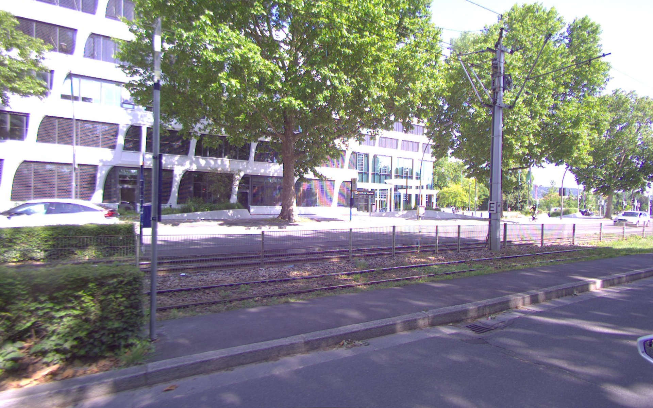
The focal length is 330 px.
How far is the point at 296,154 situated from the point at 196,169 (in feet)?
41.9

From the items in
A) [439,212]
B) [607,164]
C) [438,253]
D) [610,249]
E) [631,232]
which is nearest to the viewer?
[438,253]

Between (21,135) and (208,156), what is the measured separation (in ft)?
45.3

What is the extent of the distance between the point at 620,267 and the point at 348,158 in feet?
110

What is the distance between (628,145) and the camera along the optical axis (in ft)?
151

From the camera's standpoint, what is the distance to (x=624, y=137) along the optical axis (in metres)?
45.3

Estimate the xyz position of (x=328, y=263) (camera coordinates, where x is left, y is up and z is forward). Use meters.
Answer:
(0.01, -1.35, 8.28)

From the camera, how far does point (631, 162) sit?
4868 centimetres

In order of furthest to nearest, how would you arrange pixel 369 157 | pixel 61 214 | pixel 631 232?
pixel 369 157, pixel 631 232, pixel 61 214

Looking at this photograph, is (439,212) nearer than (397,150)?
Yes

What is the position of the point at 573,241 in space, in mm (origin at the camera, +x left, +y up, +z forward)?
(-10450, -1462, 14316)

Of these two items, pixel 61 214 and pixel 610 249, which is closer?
pixel 61 214

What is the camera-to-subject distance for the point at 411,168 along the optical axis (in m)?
71.0

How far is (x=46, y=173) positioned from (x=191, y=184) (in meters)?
10.8

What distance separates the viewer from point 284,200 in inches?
961

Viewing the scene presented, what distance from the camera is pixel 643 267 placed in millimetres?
8474

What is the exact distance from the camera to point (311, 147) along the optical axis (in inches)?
897

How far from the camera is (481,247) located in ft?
39.5

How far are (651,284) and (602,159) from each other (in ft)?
183

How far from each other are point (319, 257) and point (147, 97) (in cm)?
686

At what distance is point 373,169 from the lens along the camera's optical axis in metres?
65.8

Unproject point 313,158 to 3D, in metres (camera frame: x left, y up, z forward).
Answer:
(1.24, 3.62, 26.47)

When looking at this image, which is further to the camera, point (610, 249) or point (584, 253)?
point (610, 249)
